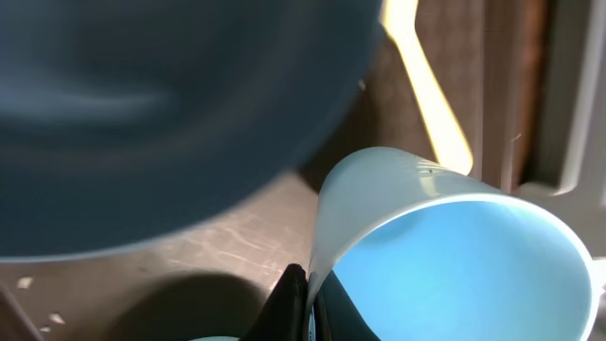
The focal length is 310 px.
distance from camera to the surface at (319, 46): 0.121 m
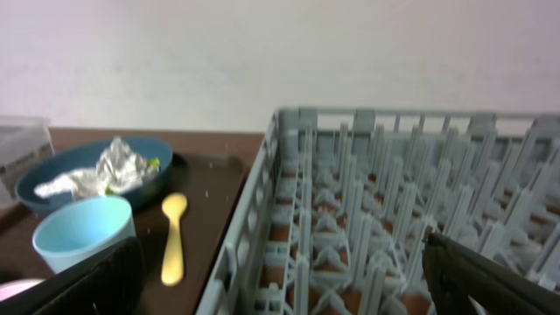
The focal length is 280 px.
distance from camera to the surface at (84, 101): 0.644 m
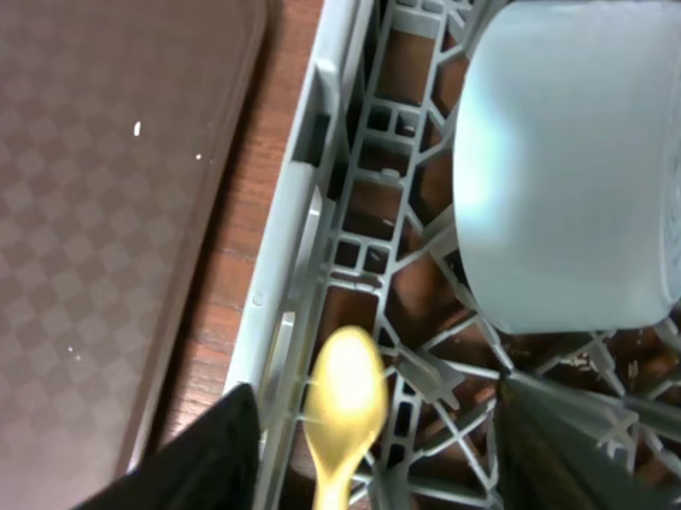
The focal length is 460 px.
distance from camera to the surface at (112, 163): 0.231 m
